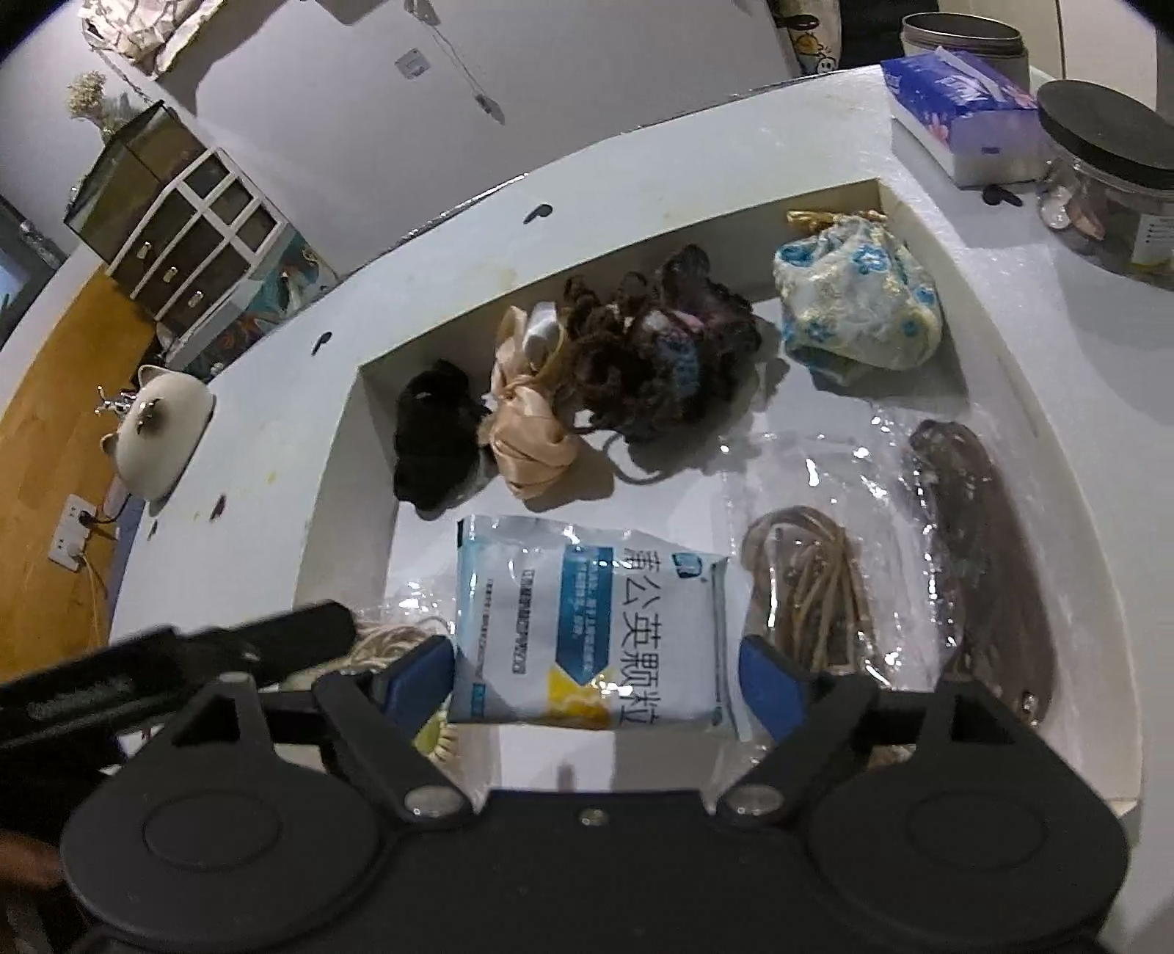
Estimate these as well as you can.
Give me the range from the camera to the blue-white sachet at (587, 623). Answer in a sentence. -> The distance between the lens and the blue-white sachet at (587, 623) is 13.2 cm.
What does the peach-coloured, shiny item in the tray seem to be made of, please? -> Satin-like fabric
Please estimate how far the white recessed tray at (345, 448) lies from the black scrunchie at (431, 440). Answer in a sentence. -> The segment joining the white recessed tray at (345, 448) and the black scrunchie at (431, 440) has a length of 6.3 cm.
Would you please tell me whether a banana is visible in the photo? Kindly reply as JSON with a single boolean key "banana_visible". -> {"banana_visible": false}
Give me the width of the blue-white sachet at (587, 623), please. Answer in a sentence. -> The physical width of the blue-white sachet at (587, 623) comes out to 6.9 cm.
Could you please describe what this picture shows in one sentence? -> A black gripper with blue pads holds a white and blue packet with Chinese writing above a white tray of fabric hair accessories and clear plastic bags.
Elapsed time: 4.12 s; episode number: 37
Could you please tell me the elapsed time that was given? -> 4.12 s
